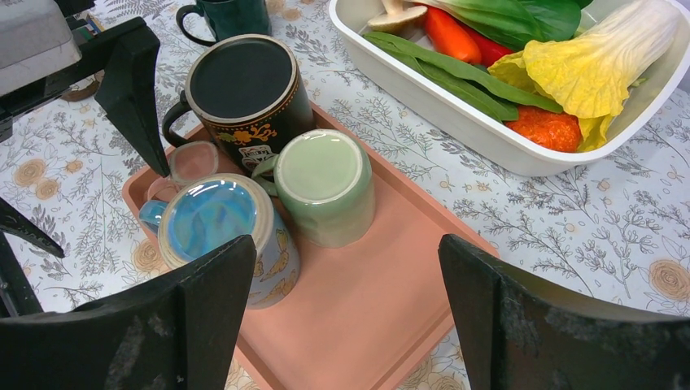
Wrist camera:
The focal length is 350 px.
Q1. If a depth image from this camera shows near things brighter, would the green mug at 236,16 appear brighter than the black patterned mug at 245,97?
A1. No

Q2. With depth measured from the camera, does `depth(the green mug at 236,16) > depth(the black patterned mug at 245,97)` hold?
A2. Yes

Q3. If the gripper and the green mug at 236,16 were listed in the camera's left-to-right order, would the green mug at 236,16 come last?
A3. No

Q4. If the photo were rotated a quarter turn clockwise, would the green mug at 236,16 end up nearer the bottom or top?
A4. Top

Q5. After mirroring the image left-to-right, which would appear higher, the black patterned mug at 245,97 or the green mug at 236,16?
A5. The green mug

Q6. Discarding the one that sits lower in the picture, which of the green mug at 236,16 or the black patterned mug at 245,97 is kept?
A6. The green mug

